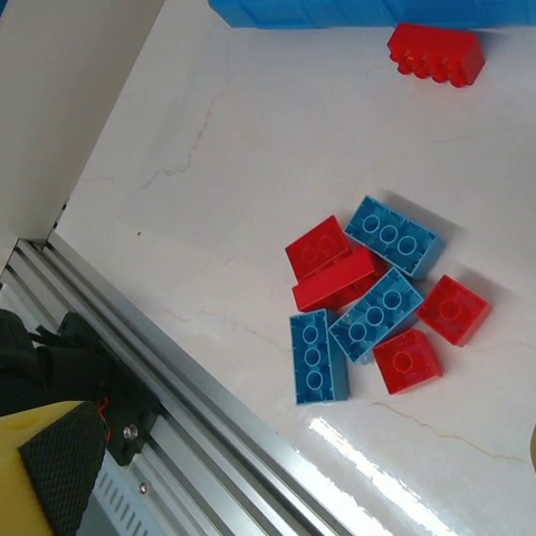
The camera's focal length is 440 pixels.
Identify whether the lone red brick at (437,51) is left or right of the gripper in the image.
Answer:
Right.
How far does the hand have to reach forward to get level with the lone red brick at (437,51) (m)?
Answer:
About 0.27 metres.
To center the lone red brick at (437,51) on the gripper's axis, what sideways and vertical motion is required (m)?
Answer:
Right: 0.08 metres, up: 0.07 metres.
